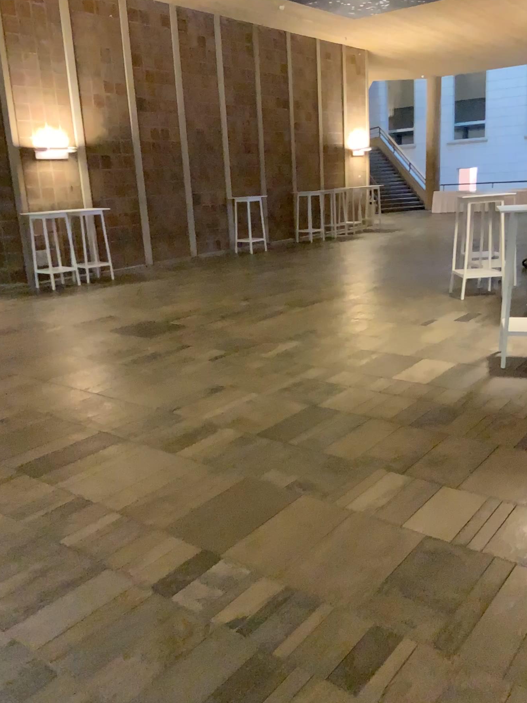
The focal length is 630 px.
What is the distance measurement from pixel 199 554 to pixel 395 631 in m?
0.87

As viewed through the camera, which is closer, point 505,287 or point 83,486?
point 83,486

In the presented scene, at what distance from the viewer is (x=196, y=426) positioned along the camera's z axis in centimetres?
400

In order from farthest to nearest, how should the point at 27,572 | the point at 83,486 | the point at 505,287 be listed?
the point at 505,287 > the point at 83,486 > the point at 27,572

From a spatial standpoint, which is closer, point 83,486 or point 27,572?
point 27,572

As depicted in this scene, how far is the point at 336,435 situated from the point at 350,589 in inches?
57.6

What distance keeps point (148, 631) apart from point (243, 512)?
2.75ft

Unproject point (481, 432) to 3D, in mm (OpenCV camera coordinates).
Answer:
(1268, 471, 3679)

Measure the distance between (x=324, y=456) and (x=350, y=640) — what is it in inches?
56.7

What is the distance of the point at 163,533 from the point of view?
2.81 meters

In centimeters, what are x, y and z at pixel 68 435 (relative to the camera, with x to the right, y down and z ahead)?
(-122, 53, 399)

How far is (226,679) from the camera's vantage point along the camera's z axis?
1986mm

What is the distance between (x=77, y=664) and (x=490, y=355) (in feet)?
12.7

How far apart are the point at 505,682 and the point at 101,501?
1976 mm

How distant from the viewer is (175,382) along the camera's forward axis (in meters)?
4.87

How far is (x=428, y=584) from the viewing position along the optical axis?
7.76 ft

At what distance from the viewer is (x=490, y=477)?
123 inches

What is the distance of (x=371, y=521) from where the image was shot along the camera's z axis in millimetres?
2817

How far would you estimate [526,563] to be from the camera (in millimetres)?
2446

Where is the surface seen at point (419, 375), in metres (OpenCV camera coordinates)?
(1.16, 0.18, 4.72)

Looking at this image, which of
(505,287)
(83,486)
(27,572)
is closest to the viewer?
(27,572)

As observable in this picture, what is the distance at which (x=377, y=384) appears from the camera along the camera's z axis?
4598 mm
